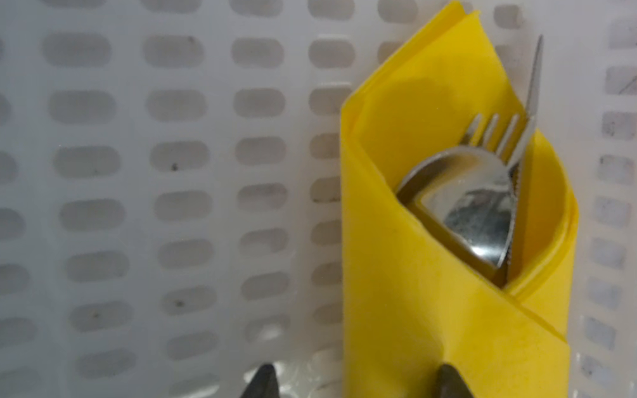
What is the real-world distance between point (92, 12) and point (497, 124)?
0.088 metres

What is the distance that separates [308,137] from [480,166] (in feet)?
0.130

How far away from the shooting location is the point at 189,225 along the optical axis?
0.322 feet

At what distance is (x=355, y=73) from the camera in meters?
0.100

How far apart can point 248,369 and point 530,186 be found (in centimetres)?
8.0

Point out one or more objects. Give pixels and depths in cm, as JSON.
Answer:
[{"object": "slim silver metal utensils", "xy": [475, 194], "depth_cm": 9.2}, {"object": "white perforated plastic basket", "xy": [158, 35], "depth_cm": 8.7}]

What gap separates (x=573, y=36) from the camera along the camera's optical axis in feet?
0.337

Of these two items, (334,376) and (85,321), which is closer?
(85,321)

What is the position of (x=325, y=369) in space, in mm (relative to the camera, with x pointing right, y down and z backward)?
(3, 40, -117)

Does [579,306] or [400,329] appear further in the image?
[579,306]

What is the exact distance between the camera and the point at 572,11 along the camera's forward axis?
0.102 metres

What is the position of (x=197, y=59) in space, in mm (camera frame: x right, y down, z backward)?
(-25, -28, -90)

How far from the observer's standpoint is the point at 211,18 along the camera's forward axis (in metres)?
0.088

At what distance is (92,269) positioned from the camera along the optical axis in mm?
94

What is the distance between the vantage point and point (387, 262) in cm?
8.7

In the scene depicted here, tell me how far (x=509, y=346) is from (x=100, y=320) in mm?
88

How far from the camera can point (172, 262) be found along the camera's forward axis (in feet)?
0.325

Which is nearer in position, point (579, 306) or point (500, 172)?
point (500, 172)
